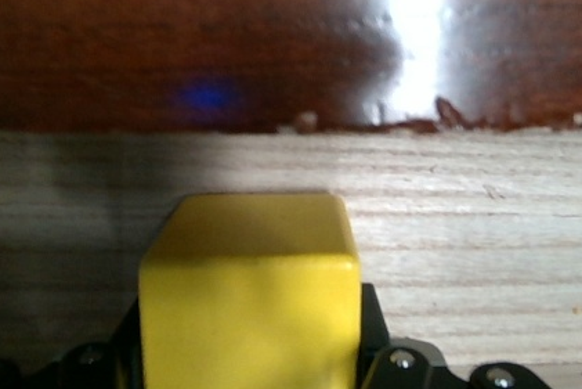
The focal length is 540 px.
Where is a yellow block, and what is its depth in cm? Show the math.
Location: (250, 277)
Endpoints: (141, 320), (358, 320)
Apparent size = 358 - 141 = 217 px
Actual size: about 4.9 cm
Depth = focal length * actual size / apparent size = 540 * 4.9 / 217 = 12.2 cm
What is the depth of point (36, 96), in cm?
7.8
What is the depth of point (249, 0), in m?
0.080
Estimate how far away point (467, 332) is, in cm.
18.5
